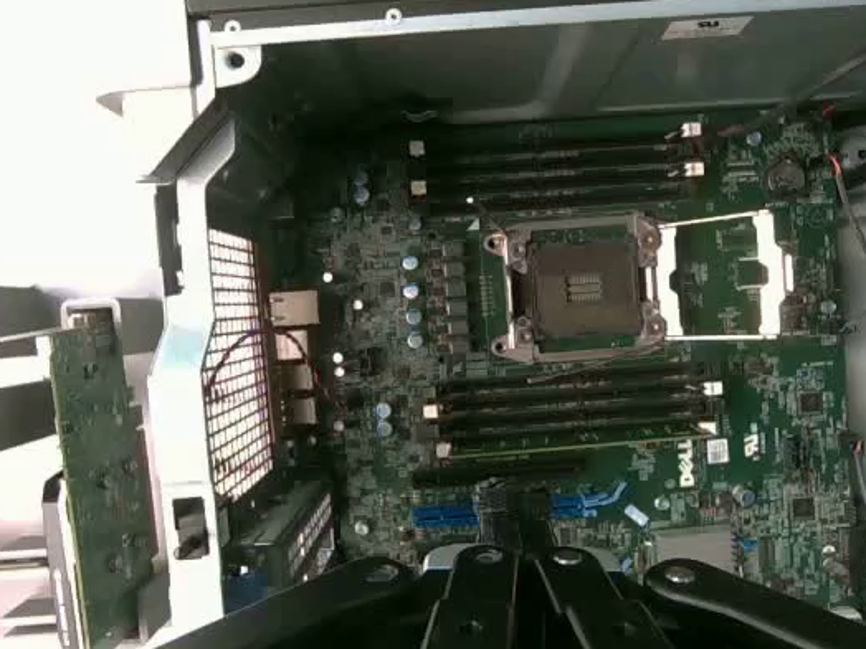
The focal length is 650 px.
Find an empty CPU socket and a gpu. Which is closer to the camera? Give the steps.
Empty CPU socket: at (579, 284), depth ≈ 35.1 cm
Gpu: at (104, 476), depth ≈ 30.8 cm
Comparison: 30.8 < 35.1
Answer: gpu
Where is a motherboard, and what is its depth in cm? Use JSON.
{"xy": [612, 410], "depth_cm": 35.2}
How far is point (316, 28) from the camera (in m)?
0.200
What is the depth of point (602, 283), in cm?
35.1
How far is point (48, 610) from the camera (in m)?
0.345
